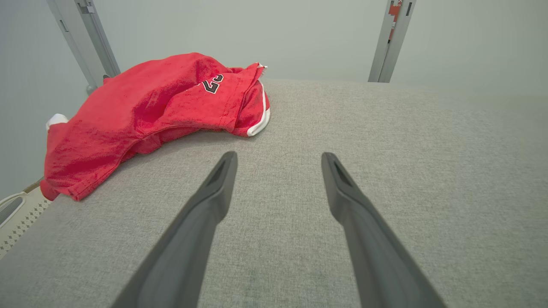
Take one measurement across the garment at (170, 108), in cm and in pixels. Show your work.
Real size ≈ 27.5 cm
Opposite edges: (45, 155), (260, 76)
Size in the image = √((260 - 45)² + (155 - 76)²) = 229 px
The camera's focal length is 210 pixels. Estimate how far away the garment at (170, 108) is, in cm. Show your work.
Depth = focal length × real size / size in the image = 210 × 27.5 / 229 = 25.2 cm
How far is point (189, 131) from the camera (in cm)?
27.3
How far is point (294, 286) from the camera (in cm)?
15.3
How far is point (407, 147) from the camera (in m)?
0.252
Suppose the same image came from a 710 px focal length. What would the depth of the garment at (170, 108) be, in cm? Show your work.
Depth = focal length × real size / size in the image = 710 × 27.5 / 229 = 85.3 cm
